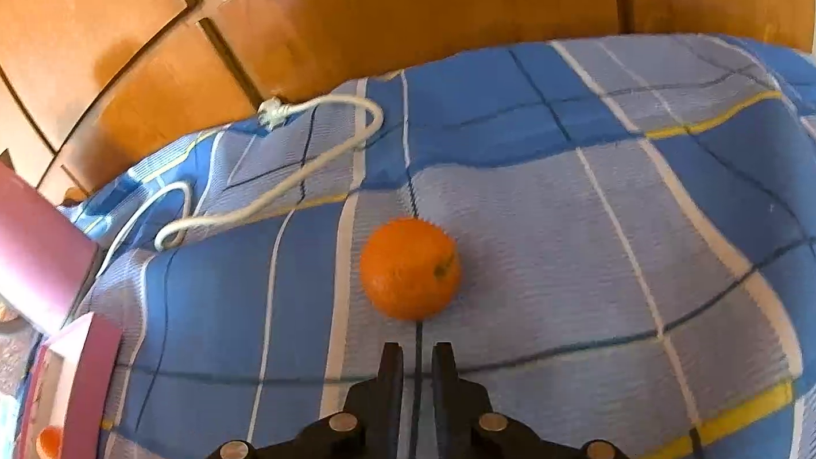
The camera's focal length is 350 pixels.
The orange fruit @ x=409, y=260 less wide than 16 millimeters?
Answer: No.
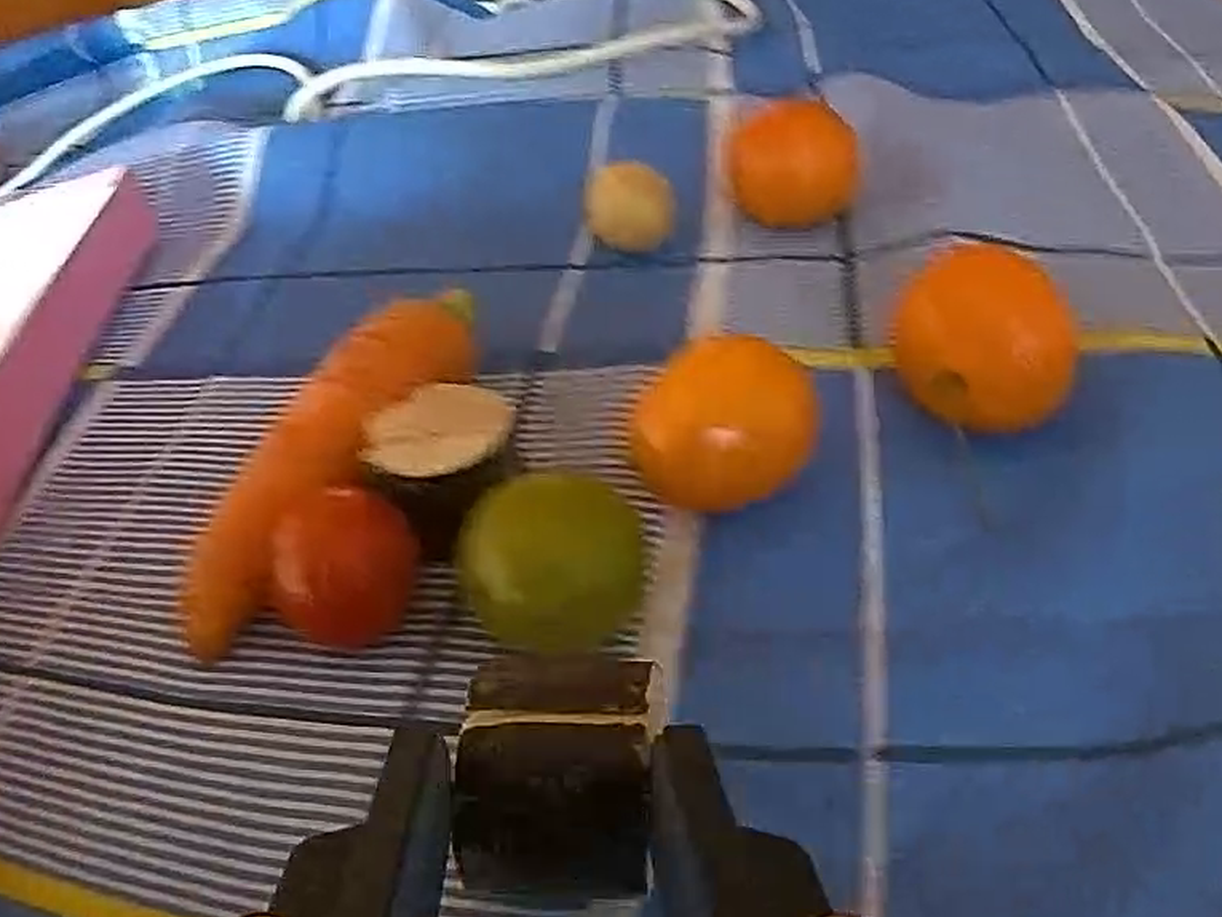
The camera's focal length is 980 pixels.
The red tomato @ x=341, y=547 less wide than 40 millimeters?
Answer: Yes.
